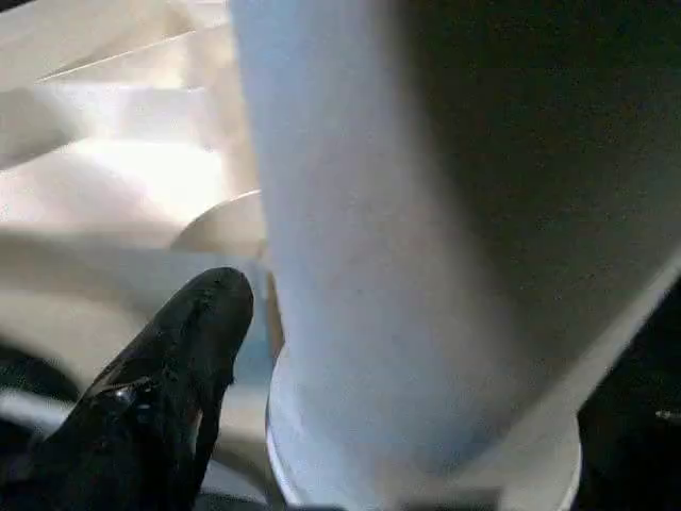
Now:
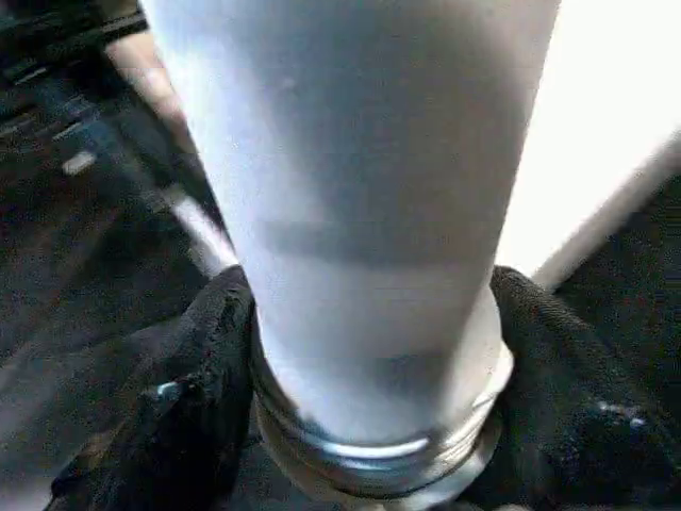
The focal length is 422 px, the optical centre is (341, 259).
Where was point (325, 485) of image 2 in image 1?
out of view
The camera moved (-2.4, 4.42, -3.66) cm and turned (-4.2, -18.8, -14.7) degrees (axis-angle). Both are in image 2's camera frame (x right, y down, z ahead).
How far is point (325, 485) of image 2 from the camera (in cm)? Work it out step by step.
In image 1: out of view, so can't triangulate
Depth by eye ≈ 8.2 cm
